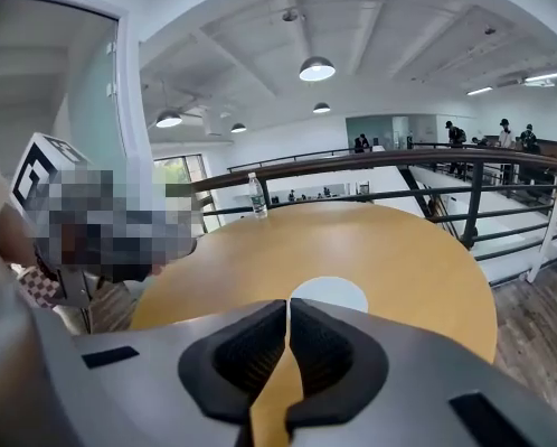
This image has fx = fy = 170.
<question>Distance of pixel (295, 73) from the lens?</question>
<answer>3.70 meters</answer>
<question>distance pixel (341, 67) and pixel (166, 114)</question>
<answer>4.82 meters</answer>
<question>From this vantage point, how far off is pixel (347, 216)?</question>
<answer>0.67 meters</answer>
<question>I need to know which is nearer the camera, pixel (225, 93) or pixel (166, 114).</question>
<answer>Pixel (166, 114)</answer>
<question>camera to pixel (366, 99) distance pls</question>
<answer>4.43 meters</answer>
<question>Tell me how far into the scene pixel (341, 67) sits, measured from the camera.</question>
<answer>3.62 meters</answer>
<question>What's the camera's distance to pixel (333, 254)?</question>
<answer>0.46 meters</answer>
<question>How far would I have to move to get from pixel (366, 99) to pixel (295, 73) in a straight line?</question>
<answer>2.60 meters</answer>
